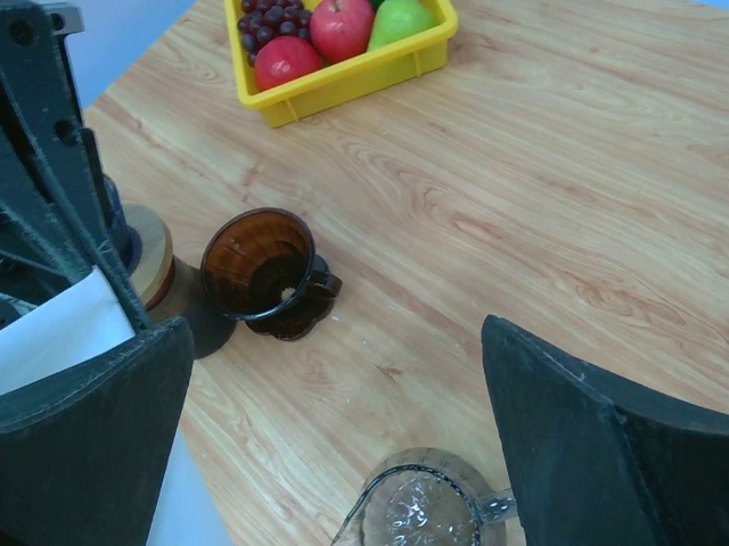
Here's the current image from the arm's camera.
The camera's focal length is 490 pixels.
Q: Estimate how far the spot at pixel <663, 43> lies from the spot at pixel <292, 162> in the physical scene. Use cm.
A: 40.6 centimeters
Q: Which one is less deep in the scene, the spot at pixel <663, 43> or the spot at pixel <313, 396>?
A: the spot at pixel <313, 396>
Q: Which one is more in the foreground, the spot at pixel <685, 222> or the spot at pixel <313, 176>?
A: the spot at pixel <685, 222>
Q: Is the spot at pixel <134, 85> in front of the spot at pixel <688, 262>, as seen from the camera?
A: no
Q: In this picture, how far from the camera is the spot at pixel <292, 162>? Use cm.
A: 55.5 centimeters
